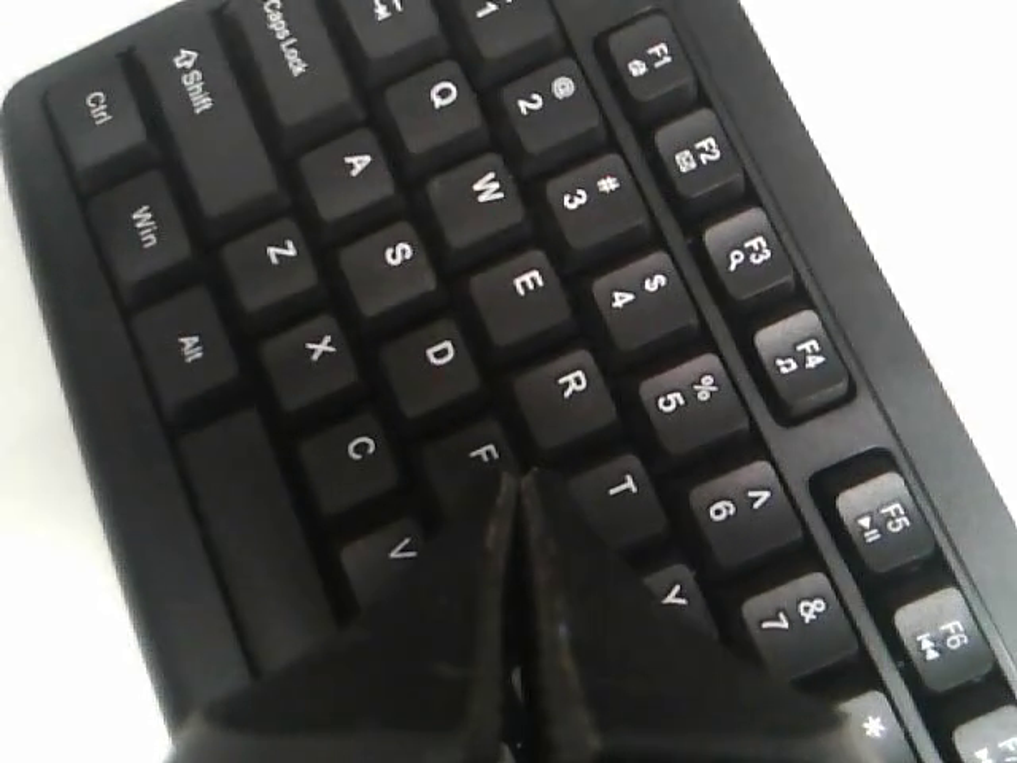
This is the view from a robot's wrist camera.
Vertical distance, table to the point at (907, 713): 2.1cm
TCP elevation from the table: 3.0cm
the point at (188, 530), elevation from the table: 1.6cm
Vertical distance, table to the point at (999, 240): 0.0cm
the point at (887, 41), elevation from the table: 0.0cm
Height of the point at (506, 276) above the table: 2.1cm
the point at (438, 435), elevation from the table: 1.9cm
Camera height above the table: 15.3cm
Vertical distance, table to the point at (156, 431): 1.5cm
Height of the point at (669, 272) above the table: 2.2cm
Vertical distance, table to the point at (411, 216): 1.8cm
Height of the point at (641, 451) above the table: 1.9cm
